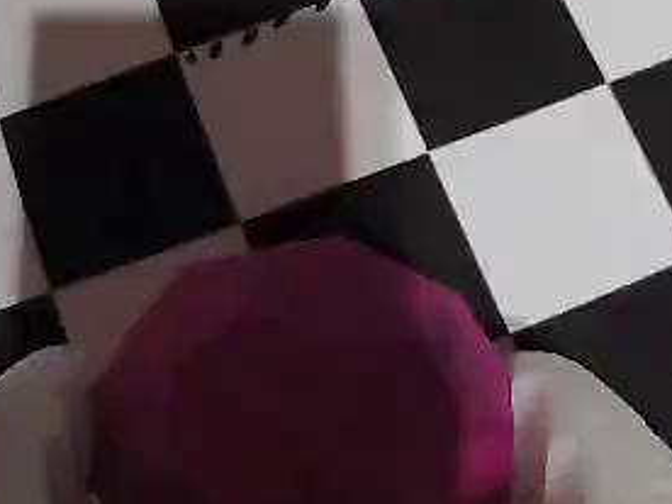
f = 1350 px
1. Is the point at (595,66) less than 6 cm from the camera?
[A] No [B] Yes
A
2. Which one's further back, the point at (580,308) or the point at (271,417)?
[A] the point at (580,308) [B] the point at (271,417)
A
3. How far does the point at (364,10) lie from the point of view of this shot?
[A] 13.8 cm [B] 24.8 cm [C] 44.4 cm
A
4. The point at (595,66) from the point at (346,13), distance?
[A] 8.5 cm [B] 2.6 cm [C] 4.7 cm [D] 15.1 cm
B
5. Let me know the depth of the point at (346,13).
[A] 5.4 cm [B] 13.9 cm [C] 8.7 cm
B
6. depth of the point at (634,140) relative to the point at (402,312), how much more
[A] 0.5 cm [B] 0.3 cm [C] 1.1 cm [D] 2.2 cm
D
